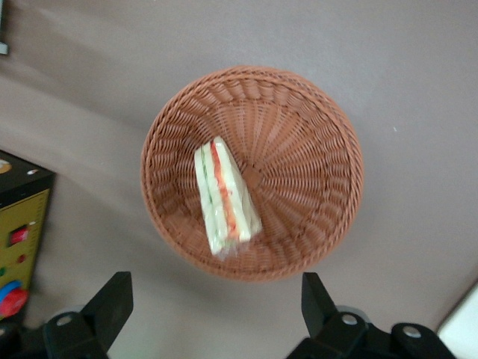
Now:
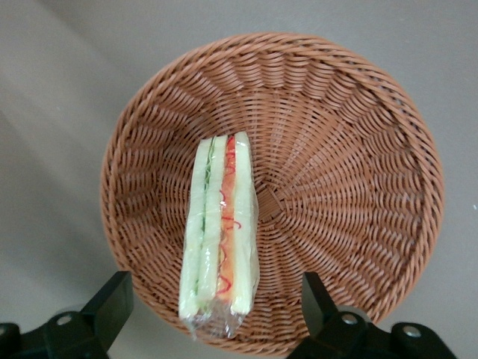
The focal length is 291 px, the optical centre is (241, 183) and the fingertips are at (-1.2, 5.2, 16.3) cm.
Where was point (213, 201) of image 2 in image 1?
[212, 184]
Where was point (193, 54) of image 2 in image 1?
[171, 102]
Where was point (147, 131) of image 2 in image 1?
[160, 157]
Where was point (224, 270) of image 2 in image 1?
[229, 219]
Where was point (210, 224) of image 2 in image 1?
[214, 197]
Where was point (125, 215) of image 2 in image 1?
[165, 214]
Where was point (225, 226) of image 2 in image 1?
[223, 195]
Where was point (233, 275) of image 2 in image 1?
[235, 220]
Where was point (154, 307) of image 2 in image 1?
[203, 268]
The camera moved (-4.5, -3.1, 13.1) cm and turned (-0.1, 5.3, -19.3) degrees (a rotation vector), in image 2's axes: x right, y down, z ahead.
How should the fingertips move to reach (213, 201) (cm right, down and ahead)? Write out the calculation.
Same point in image 1: (212, 184)
Lens distortion: small
Without the rotation = (212, 184) rotated by (0.1, -5.3, 19.3) degrees = (186, 169)
Parallax in y = 169 - 201 = -32 px
Pixels from centre = 169 - 183 = -14 px
Depth = (focal length * move down - pixels from centre * move ahead) / parallax = (291 * (-3.1) - (-14) * 13.1) / (-32) = (-902.1 - (-183.4)) / (-32) = -718.7 / (-32) = 22.5 cm
Right of the camera = (x - centre x) * depth / focal length = (213 - 241) * 22.5 / 291 = -2.2 cm
Down from the camera = (y - centre y) * depth / focal length = (201 - 183) * 22.5 / 291 = 1.4 cm
Offset = (right, down, depth) - fingertips = (-2.2, 1.4, 22.5) - (-1.2, 5.2, 16.3) = (-1.0, -3.8, 6.2) cm
Is that point where the fingertips would close? no
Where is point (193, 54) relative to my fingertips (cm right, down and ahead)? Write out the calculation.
Same point in image 1: (171, 102)
Lens distortion: small
Without the rotation = (171, 102) rotated by (0.1, -5.3, 19.3) degrees = (174, 76)
Parallax in y = 76 - 54 = 22 px
Pixels from centre = 76 - 183 = -107 px
Depth = (focal length * move down - pixels from centre * move ahead) / parallax = (291 * (-3.1) - (-107) * 13.1) / 22 = (-902.1 - (-1401.7)) / 22 = 499.6 / 22 = 22.7 cm
Right of the camera = (x - centre x) * depth / focal length = (193 - 241) * 22.7 / 291 = -3.7 cm
Down from the camera = (y - centre y) * depth / focal length = (54 - 183) * 22.7 / 291 = -10.1 cm
Offset = (right, down, depth) - fingertips = (-3.7, -10.1, 22.7) - (-1.2, 5.2, 16.3) = (-2.5, -15.3, 6.4) cm
Is that point where the fingertips would close? no
